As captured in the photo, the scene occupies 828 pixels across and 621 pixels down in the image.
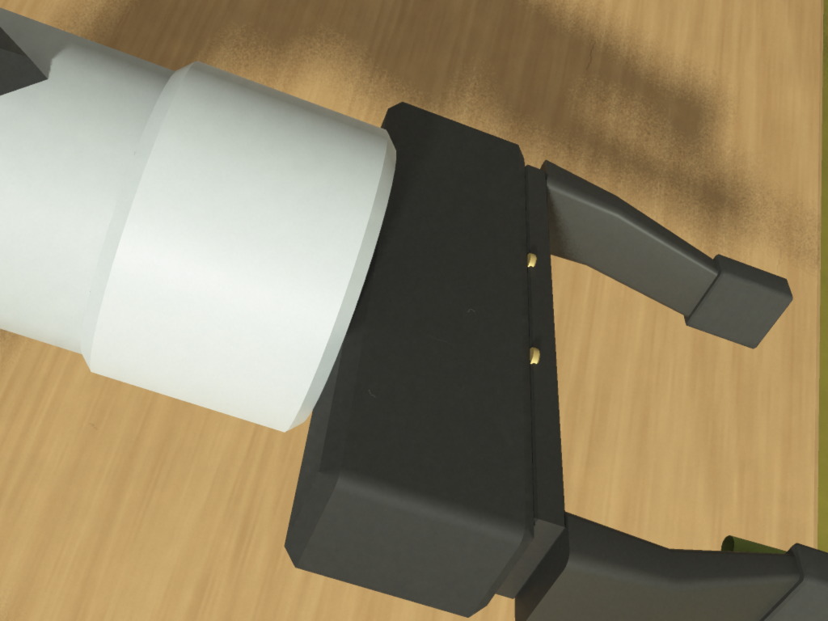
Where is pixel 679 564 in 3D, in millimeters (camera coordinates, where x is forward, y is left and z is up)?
(189, -47, -45)

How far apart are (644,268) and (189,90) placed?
0.14 m

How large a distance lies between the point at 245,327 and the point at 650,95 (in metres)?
0.37

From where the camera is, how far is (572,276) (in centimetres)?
46.1

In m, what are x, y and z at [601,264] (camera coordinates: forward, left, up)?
(0.290, -0.051, 0.012)

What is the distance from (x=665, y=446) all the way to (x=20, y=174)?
29.2 centimetres

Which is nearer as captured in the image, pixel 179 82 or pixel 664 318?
pixel 179 82

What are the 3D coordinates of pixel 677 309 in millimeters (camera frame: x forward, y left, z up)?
(288, -71, 0)

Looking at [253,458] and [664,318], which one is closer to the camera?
[253,458]

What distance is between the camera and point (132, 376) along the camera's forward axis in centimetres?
21.1

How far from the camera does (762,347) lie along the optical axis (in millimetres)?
439

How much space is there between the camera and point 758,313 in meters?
0.28

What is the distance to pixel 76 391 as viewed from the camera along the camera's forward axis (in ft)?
1.44

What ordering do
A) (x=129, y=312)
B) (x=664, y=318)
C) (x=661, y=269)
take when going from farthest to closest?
(x=664, y=318) → (x=661, y=269) → (x=129, y=312)

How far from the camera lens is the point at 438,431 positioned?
18.8 centimetres

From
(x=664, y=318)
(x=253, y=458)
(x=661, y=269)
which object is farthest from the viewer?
(x=664, y=318)

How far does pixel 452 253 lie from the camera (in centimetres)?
23.1

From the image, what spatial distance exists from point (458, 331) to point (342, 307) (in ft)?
0.09

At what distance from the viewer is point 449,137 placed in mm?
270

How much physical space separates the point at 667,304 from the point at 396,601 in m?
0.16

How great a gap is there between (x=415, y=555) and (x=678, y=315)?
0.958ft

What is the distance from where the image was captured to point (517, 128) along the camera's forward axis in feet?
1.66

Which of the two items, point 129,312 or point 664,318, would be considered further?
point 664,318
